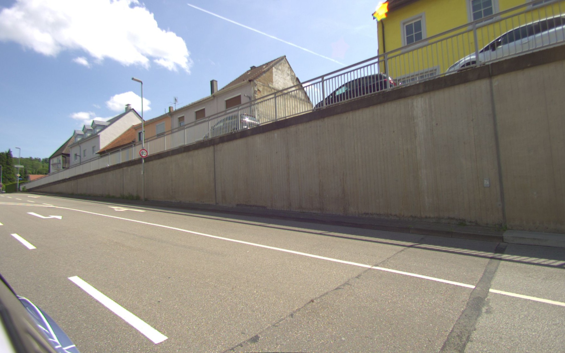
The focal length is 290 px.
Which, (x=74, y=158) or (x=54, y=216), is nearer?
(x=54, y=216)

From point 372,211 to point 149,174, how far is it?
15.9 meters

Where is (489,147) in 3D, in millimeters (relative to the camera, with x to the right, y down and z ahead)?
(5504, -710, 7634)

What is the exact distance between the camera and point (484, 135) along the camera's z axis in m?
7.72

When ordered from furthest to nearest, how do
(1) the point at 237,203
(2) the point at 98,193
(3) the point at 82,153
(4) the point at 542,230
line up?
(3) the point at 82,153, (2) the point at 98,193, (1) the point at 237,203, (4) the point at 542,230

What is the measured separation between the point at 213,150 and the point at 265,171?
3966 millimetres

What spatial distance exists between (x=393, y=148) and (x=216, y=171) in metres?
9.12

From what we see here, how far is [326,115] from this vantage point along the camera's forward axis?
35.5 ft

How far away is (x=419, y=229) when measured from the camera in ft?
25.8

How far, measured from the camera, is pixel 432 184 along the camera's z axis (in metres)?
8.51

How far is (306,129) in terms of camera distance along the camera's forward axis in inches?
454

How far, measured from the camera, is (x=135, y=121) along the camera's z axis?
164ft

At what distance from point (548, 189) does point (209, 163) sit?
43.8ft

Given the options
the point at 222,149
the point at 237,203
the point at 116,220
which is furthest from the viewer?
the point at 222,149

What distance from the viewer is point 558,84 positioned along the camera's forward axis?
685 centimetres

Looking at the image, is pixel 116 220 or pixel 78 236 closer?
pixel 78 236

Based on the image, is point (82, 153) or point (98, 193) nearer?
point (98, 193)

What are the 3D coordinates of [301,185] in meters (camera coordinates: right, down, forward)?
(0.93, 0.38, 11.62)

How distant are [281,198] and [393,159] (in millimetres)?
4850

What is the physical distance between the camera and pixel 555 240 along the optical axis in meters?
6.29

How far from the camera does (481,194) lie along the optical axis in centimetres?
772

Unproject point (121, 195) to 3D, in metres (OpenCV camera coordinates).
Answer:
(-12.41, 1.56, 23.29)

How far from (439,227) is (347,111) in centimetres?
465
